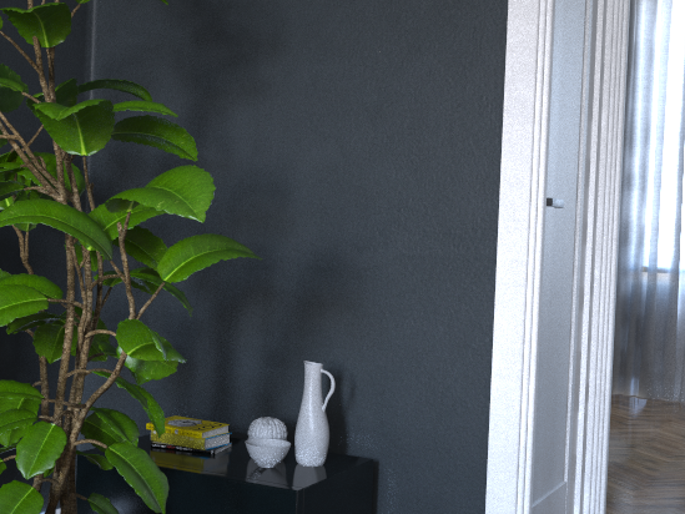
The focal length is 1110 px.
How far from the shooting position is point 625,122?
7.29 m

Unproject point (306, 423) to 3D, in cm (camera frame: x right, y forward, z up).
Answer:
(-9, 285, -43)

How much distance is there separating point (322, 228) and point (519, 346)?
65 centimetres

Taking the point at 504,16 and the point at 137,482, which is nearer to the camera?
the point at 137,482

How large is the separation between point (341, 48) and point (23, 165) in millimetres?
1165

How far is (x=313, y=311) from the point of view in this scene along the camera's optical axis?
10.4 ft

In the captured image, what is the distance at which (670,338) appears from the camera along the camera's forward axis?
7.18m

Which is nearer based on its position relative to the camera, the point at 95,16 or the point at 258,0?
the point at 258,0

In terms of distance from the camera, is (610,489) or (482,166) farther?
(610,489)

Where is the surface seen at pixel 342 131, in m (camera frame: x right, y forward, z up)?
(0.00, 3.12, 0.35)

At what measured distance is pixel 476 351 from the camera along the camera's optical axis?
2.96 m

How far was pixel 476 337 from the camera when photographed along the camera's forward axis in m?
2.96

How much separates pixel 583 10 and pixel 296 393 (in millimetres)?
1496

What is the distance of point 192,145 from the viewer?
7.66 feet

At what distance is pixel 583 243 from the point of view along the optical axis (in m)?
3.65

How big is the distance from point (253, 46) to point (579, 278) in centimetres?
128

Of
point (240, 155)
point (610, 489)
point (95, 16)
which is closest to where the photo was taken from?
point (240, 155)

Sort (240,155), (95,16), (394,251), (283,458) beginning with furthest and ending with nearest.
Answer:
1. (95,16)
2. (240,155)
3. (394,251)
4. (283,458)

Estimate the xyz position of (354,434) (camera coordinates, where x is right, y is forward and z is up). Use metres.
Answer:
(0.03, 3.11, -0.50)

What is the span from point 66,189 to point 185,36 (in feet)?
4.01

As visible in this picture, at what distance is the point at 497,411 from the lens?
114 inches

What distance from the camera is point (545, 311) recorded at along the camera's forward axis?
3301 millimetres

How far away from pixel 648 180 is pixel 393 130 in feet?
15.1
